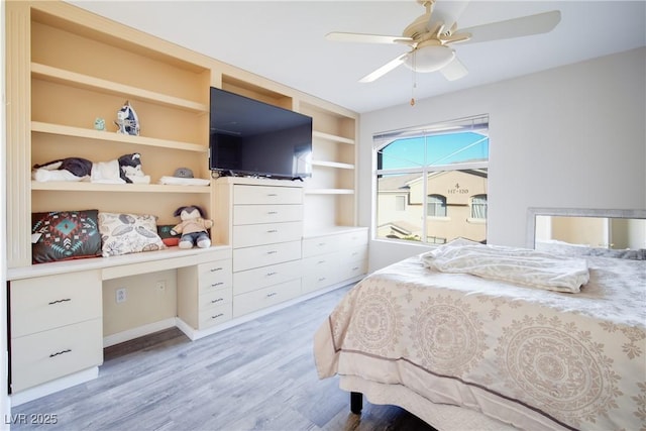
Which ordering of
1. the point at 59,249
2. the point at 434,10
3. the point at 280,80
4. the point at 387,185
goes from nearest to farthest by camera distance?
the point at 434,10 → the point at 59,249 → the point at 280,80 → the point at 387,185

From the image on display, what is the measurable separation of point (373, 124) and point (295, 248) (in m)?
2.24

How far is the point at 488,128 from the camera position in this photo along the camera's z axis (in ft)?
10.6

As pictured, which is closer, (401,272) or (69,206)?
(401,272)

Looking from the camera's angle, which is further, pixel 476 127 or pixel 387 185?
pixel 387 185

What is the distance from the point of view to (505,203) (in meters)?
3.13

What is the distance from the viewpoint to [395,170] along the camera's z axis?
4066 mm

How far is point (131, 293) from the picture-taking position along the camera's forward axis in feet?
8.06

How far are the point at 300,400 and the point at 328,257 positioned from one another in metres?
1.99

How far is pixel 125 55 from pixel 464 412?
3.34 meters

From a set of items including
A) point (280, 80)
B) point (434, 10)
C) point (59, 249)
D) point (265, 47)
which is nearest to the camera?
point (434, 10)

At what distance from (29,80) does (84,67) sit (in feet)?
1.54

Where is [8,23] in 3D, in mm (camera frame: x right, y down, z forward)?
(-1909, -1164, 1737)

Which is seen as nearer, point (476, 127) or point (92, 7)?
point (92, 7)

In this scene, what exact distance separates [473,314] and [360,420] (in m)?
0.89

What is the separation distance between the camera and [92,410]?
1.63 metres

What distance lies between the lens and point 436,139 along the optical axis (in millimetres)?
3691

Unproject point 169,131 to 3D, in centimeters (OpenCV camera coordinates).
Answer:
(-143, -78, 266)

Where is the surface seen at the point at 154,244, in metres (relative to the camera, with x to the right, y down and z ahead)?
(-1.38, 0.24, 2.36)

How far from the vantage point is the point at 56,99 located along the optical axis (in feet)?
6.90

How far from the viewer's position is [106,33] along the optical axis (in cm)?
211

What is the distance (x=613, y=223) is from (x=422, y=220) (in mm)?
1827

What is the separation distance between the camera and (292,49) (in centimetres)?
248
